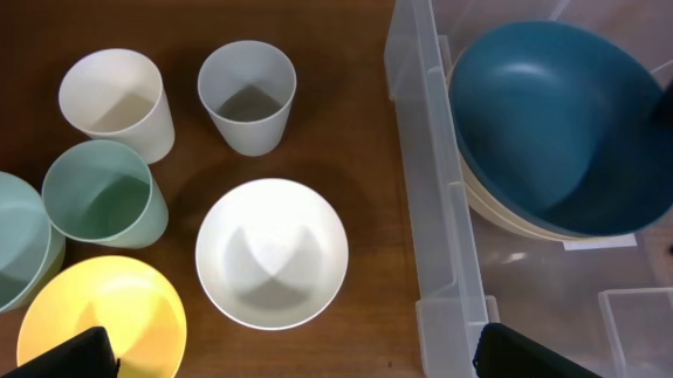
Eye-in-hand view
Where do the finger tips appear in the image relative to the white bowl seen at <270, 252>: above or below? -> below
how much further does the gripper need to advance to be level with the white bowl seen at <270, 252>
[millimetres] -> 222
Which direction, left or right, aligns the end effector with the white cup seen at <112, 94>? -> left
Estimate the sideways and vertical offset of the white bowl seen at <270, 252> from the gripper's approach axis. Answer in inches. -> 1.0 to the left, 4.4 down
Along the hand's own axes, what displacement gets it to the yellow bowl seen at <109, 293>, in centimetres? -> 16.2 to the left, 13.2 down, 18.8 forward
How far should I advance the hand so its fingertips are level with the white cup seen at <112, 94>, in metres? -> 0.275
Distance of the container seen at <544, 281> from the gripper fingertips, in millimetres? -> 341
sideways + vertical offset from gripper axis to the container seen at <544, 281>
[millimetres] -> 227 to the right, 139 down
